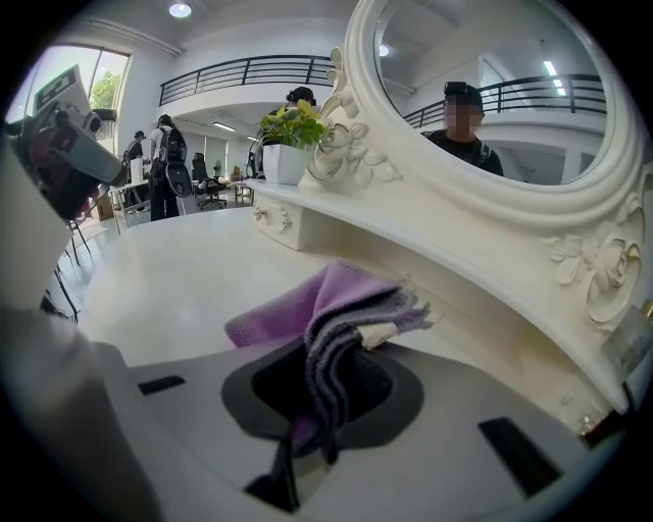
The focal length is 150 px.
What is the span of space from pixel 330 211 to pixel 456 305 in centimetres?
22.8

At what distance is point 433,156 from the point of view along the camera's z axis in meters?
0.16

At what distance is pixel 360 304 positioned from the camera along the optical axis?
0.09m

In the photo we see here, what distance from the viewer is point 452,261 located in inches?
3.99

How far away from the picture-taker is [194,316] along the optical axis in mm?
110

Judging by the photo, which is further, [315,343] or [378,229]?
[378,229]

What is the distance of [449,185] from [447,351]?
0.20 metres

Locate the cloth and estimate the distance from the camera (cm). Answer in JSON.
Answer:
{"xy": [327, 317], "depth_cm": 8.5}

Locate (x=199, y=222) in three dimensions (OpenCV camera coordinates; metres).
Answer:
(-0.279, -0.078, 0.281)

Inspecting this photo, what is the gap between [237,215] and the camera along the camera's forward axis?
35.0cm

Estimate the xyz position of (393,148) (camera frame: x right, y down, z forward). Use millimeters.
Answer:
(103, -166, 192)

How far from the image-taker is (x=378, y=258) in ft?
0.86

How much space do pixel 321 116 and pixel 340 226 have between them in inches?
9.41

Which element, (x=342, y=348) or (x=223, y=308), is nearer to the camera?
(x=342, y=348)

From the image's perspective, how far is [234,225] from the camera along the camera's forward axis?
29.3cm

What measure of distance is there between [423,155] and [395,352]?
0.760 feet

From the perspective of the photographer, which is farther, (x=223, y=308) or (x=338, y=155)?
(x=338, y=155)

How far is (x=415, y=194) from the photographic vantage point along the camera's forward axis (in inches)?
7.81
